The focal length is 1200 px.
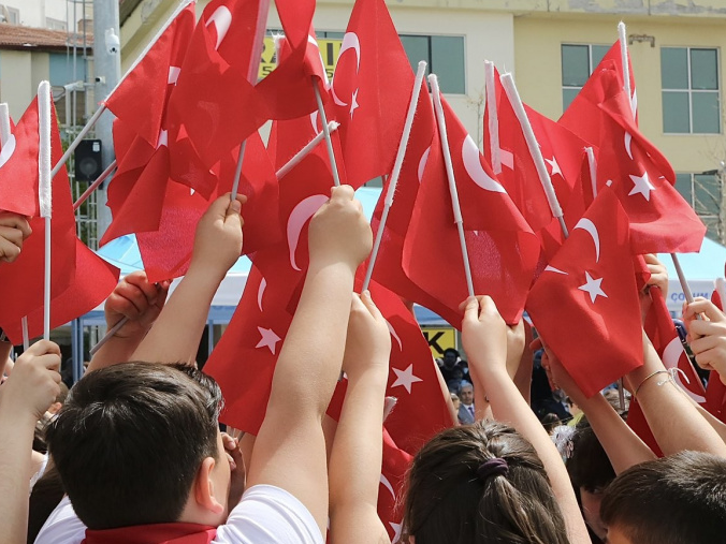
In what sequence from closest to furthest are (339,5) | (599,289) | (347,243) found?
(347,243) → (599,289) → (339,5)

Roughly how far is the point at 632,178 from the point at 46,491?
5.48 feet

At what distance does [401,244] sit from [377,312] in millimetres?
703

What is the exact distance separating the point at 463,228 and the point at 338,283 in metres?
0.75

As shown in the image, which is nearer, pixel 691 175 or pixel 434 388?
pixel 434 388

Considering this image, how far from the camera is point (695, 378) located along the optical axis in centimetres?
358

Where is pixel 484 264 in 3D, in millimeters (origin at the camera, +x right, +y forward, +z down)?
(312, 3080, -19)

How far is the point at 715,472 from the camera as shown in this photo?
2.10m

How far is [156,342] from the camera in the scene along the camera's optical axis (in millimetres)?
2441

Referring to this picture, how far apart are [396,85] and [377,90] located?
55 mm

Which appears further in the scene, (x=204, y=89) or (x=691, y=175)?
(x=691, y=175)

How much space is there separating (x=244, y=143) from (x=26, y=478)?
1.22m

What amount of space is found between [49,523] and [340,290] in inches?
27.4

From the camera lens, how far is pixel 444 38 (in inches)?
1036

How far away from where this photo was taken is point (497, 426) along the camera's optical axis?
80.8 inches

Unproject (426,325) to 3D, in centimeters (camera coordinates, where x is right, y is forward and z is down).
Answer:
(78, 1469, 66)

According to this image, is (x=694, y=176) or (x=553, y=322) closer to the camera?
(x=553, y=322)

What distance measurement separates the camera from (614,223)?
2.95m

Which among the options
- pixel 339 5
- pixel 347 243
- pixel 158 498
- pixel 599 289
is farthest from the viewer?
pixel 339 5

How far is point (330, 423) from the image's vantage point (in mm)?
2748

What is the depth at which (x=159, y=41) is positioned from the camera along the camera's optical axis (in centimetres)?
322

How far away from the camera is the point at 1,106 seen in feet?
9.55

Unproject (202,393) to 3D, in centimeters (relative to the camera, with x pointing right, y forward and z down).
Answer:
(-27, 204, 21)
